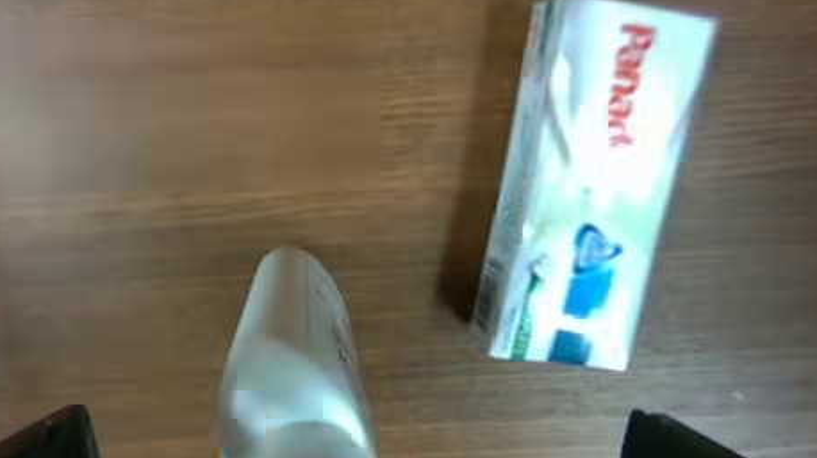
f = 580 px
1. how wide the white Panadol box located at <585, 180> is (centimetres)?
My estimate is 5cm.
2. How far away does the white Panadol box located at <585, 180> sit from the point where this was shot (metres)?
0.18m or so.
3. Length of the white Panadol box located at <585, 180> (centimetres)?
around 12cm
